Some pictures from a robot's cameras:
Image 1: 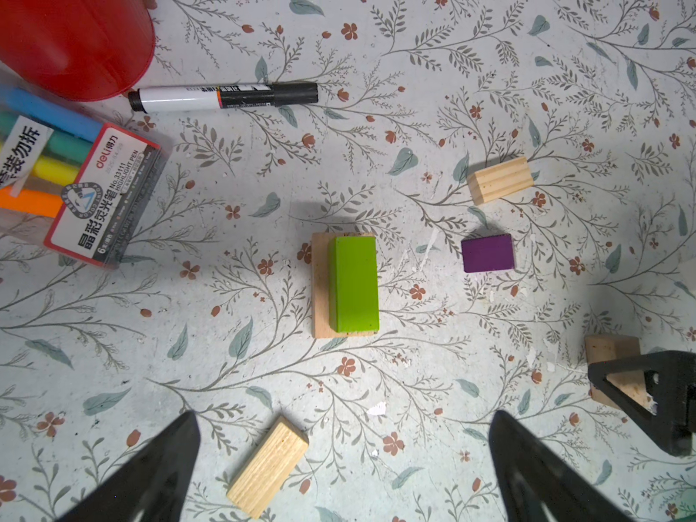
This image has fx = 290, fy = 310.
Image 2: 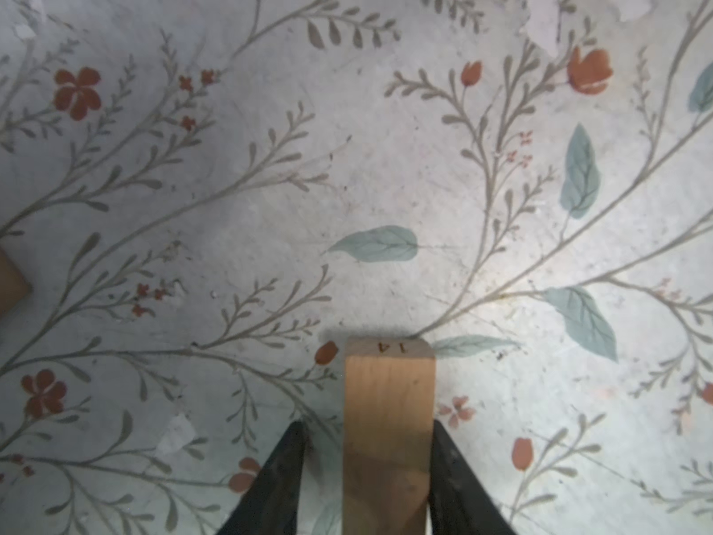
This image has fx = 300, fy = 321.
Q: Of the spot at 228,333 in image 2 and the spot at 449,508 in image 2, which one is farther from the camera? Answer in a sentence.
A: The more distant is the spot at 228,333 in image 2.
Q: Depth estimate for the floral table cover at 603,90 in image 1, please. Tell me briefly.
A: Roughly 13.3 in from the viewpoint.
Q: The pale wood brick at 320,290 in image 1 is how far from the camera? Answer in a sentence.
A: The pale wood brick at 320,290 in image 1 sits about 8.8 in away.
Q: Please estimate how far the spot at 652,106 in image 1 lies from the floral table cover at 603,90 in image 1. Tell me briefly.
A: About 2.8 in, straight-line.
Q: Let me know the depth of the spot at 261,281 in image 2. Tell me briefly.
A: Roughly 3.7 in from the viewpoint.
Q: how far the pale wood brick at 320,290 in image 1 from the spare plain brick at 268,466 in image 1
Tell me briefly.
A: 5.1 in or so.
